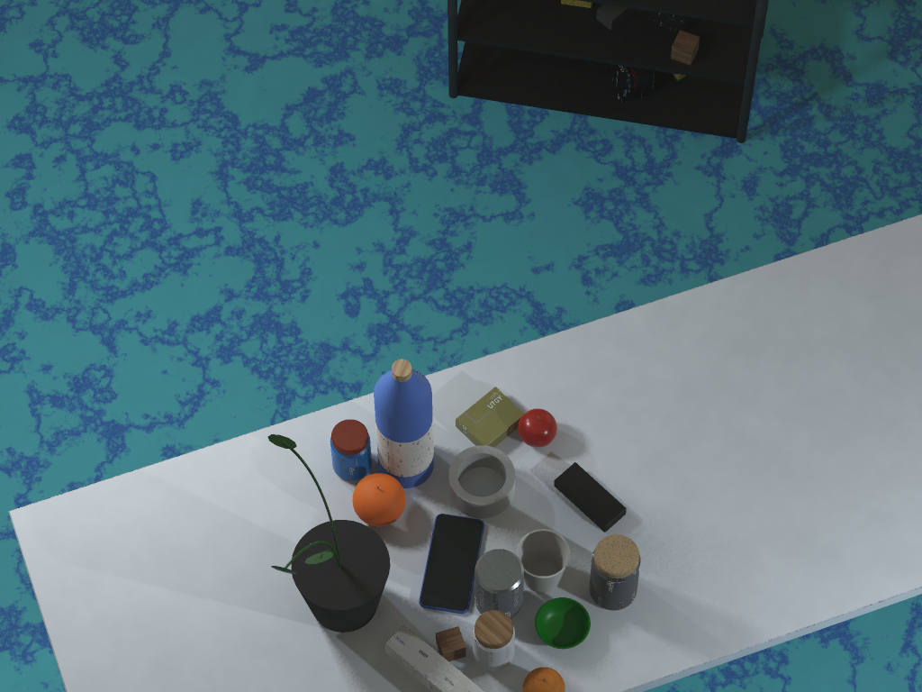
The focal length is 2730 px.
Is the spot at (480, 350) nearer the camera than the jar at (350, 450) is? Answer in JSON. Answer: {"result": false}
Distance between the can at (499, 582) and the box at (490, 419) please
Use cm. Answer in JSON. Answer: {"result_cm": 33}
Camera distance of the spot at (479, 657)? Use cm. Answer in JSON. Answer: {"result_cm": 411}
